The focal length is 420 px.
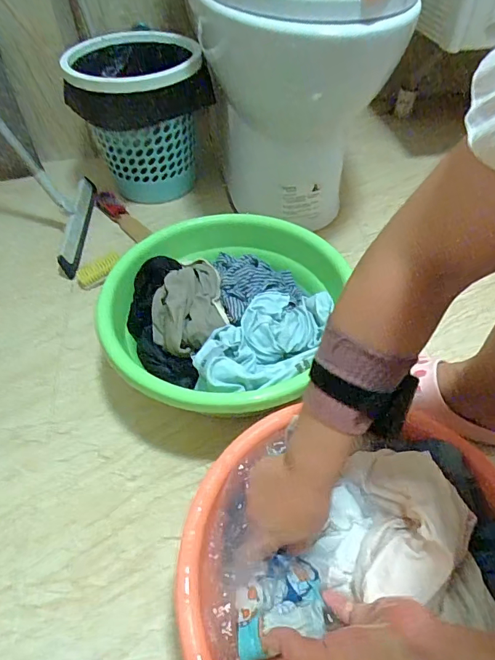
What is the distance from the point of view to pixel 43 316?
749 millimetres

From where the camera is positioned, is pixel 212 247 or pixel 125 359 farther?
pixel 212 247

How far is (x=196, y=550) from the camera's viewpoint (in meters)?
0.415

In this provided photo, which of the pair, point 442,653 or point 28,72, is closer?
point 442,653

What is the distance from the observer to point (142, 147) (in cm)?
82.9

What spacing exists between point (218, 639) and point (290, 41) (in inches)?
25.93

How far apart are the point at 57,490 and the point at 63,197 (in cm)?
57.3

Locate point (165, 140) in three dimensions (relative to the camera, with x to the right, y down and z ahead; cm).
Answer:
(-15.9, -36.7, 82.3)

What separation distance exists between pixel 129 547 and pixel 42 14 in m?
1.108

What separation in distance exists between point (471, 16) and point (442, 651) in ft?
3.172

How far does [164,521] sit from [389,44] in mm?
710

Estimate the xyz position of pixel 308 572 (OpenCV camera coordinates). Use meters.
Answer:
(0.059, 0.234, 0.410)

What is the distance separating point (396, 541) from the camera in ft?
1.278

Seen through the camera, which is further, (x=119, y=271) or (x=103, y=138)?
(x=103, y=138)

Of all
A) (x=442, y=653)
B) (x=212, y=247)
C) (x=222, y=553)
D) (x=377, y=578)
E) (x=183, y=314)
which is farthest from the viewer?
(x=212, y=247)

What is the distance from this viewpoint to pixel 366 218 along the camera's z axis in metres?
0.896

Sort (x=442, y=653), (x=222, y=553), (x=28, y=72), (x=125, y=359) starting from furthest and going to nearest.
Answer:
(x=28, y=72), (x=125, y=359), (x=222, y=553), (x=442, y=653)

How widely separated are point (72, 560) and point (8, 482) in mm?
141

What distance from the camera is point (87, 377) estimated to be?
66.3cm

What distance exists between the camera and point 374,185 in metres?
0.951

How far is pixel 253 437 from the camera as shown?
47.0cm

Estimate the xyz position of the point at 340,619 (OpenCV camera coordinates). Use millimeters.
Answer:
(80, 251, 368)

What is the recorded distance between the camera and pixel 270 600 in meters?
0.388
